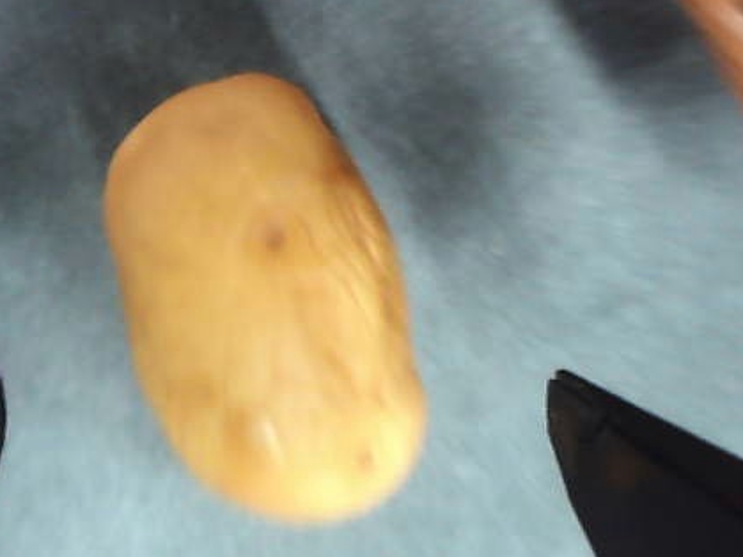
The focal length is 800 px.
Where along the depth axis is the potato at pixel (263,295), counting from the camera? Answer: 14.3 cm.
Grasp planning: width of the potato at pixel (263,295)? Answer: 5.3 cm.
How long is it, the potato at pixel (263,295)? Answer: 8.3 cm.
